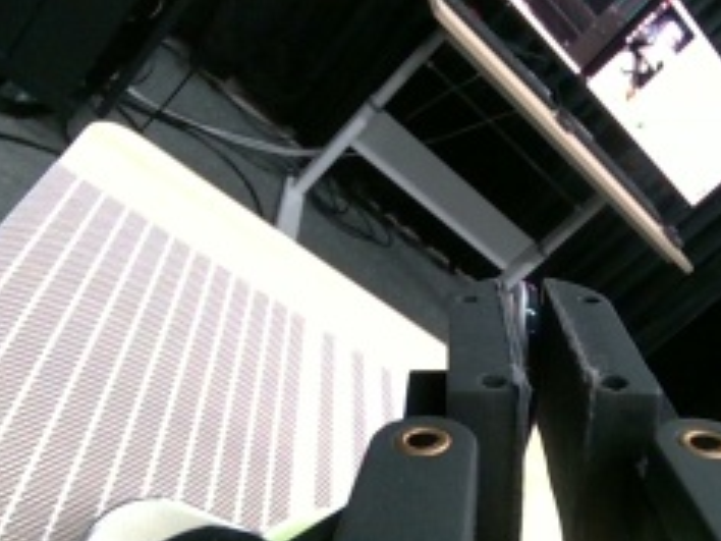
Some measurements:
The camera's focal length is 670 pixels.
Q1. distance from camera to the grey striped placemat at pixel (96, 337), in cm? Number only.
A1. 29.7

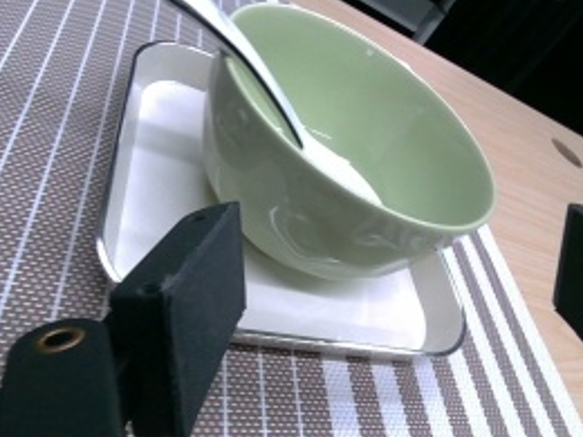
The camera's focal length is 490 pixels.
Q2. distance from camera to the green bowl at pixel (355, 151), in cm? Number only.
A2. 24.5

